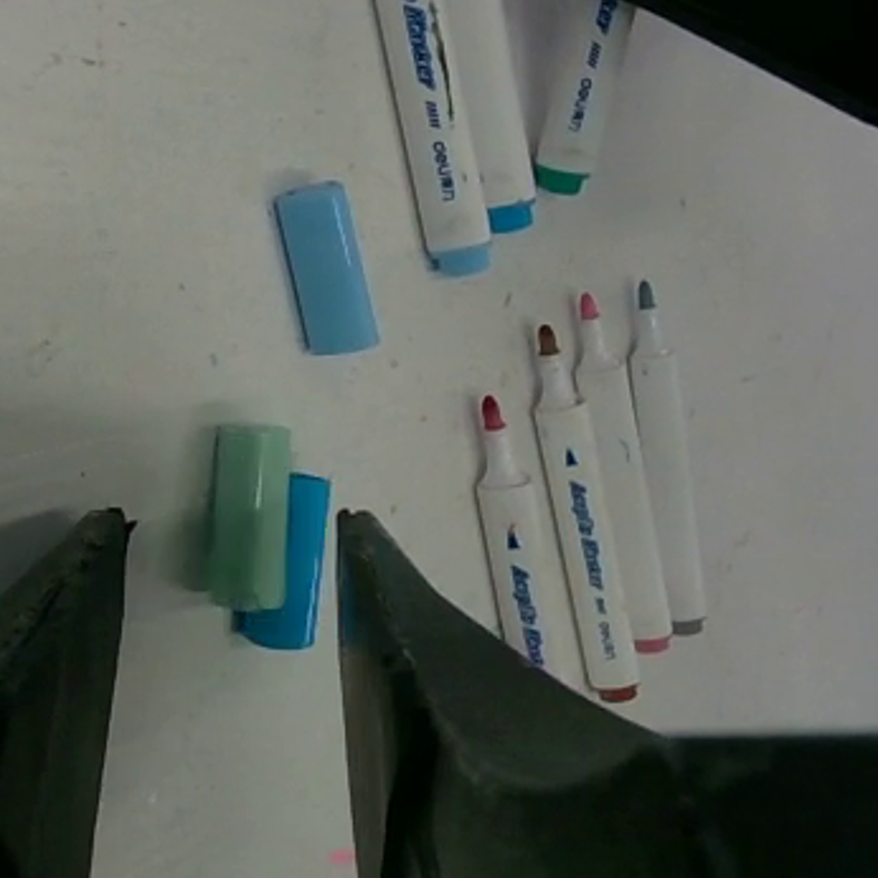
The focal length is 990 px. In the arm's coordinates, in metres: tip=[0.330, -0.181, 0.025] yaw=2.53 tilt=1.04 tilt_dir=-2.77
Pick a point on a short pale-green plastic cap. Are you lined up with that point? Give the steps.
Short pale-green plastic cap: at (244, 521)
Where the gripper would land if lowered straight down: (164, 507)
Error right in the picture ≈ 0.013 m
Error up in the picture ≈ -0.003 m
Picture right, in the arm's axes = (cos(yaw), sin(yaw)) = (cos(2.53), sin(2.53)) = (-0.819, 0.574)
Picture up, in the arm's axes = (-sin(yaw), cos(yaw)) = (-0.574, -0.819)
Move = error right * picture right + error up * picture up = 0.013 * (-0.819, 0.574) + (-0.003) * (-0.574, -0.819) = (-0.009, 0.010) m
Target = tip + move = (0.330, -0.181) + (-0.009, 0.010) = (0.321, -0.171) m
Distance to move = sqrt((-0.009)^2 + 0.010^2) = 0.013 m
Lined up (within 0.02 m)? 0.013 < 0.02, so yes
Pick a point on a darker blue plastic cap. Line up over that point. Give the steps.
Darker blue plastic cap: at (295, 579)
Where the gripper would land if lowered straight down: (164, 507)
Error right in the picture ≈ 0.023 m
Error up in the picture ≈ -0.015 m
Picture right, in the arm's axes = (cos(yaw), sin(yaw)) = (cos(2.53), sin(2.53)) = (-0.819, 0.574)
Picture up, in the arm's axes = (-sin(yaw), cos(yaw)) = (-0.574, -0.819)
Move = error right * picture right + error up * picture up = 0.023 * (-0.819, 0.574) + (-0.015) * (-0.574, -0.819) = (-0.010, 0.025) m
Target = tip + move = (0.330, -0.181) + (-0.010, 0.025) = (0.320, -0.156) m
Distance to move = sqrt((-0.010)^2 + 0.025^2) = 0.027 m
Lined up already (within 0.02 m)? 0.027 >= 0.02, so no
